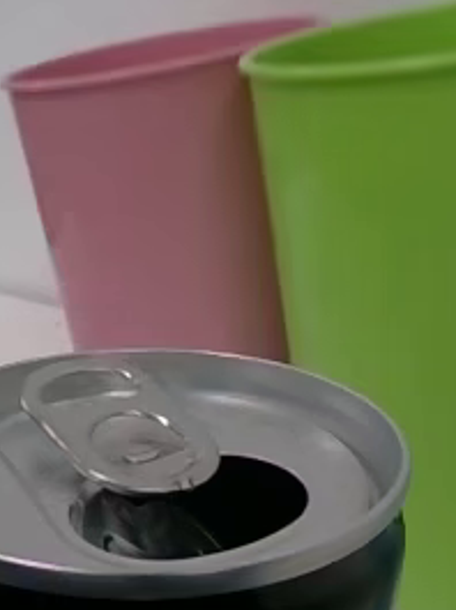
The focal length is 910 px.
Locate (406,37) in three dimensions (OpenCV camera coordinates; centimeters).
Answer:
(7.7, -11.5, 41.9)

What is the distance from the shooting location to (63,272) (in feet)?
1.51

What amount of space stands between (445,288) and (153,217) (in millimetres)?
153

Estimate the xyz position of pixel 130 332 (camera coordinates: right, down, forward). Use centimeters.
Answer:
(-4.8, 1.4, 44.3)

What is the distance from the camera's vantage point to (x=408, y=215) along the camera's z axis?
30.3cm

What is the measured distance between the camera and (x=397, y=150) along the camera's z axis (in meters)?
0.29

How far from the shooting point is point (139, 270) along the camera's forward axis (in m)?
0.43

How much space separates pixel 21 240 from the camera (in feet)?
2.62

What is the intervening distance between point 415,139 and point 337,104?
0.03m

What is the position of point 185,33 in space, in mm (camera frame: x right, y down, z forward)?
(-25, -152, 530)

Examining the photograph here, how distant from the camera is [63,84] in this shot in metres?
0.40

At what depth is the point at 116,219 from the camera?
1.378 feet

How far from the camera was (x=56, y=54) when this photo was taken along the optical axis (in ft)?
2.21

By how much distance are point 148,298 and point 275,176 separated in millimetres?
111

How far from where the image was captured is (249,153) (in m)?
0.40
